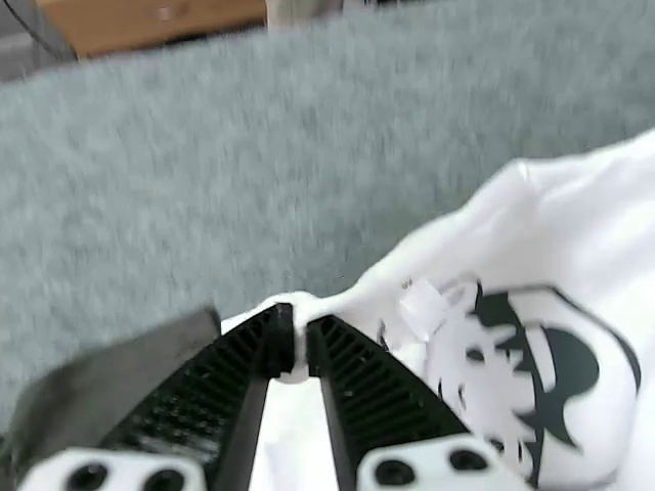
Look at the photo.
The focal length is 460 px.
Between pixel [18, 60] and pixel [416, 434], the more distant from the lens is pixel [18, 60].
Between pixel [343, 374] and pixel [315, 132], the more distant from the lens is pixel [315, 132].
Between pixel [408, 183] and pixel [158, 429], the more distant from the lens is pixel [408, 183].
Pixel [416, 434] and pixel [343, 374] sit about 2cm from each other.
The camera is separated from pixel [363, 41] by 28cm.
